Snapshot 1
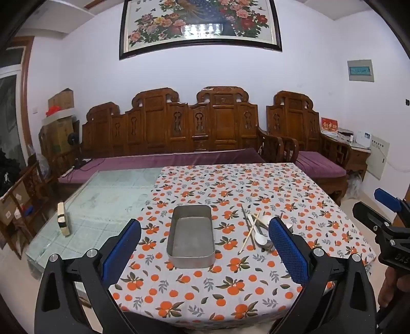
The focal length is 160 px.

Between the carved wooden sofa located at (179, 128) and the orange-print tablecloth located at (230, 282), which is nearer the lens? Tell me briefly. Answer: Should be the orange-print tablecloth.
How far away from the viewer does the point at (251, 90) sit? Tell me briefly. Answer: Roughly 55.8 inches from the viewpoint.
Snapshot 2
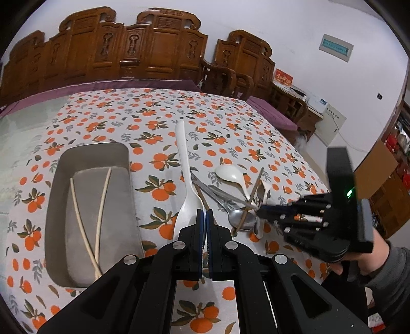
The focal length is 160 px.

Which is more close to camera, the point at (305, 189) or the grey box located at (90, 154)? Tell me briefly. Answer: Should be the grey box located at (90, 154).
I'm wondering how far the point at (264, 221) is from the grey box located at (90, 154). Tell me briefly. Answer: Best guess: 13.0 inches.
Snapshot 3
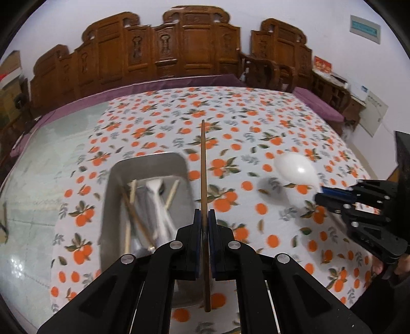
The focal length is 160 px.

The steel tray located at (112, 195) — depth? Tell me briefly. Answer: Its depth is about 8.2 inches.
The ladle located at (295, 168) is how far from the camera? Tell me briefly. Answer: Its depth is about 6.8 inches.
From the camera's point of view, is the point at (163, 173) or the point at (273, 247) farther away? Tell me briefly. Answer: It would be the point at (163, 173).
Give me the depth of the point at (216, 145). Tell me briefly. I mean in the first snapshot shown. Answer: 60.5 inches, roughly.
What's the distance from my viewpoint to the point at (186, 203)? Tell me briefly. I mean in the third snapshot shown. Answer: Maybe 9.5 inches.
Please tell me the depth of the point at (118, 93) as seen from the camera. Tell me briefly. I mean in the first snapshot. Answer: Roughly 56.2 inches from the viewpoint.
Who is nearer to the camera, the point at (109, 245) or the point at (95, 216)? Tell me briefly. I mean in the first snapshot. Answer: Pretty sure it's the point at (109, 245).
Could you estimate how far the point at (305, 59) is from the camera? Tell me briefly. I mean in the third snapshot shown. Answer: The camera is 39.2 inches from the point at (305, 59).
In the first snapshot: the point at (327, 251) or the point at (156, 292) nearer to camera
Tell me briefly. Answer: That would be the point at (156, 292).
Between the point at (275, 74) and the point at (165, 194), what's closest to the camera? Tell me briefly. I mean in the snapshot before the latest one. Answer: The point at (165, 194), it seems.
